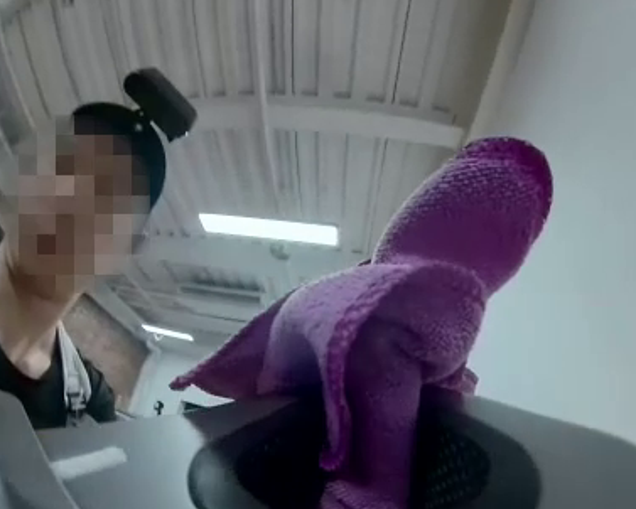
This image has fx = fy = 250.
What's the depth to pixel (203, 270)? 12.3 ft.
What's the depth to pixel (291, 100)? 5.4 ft.
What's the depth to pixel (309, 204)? 8.2 ft.
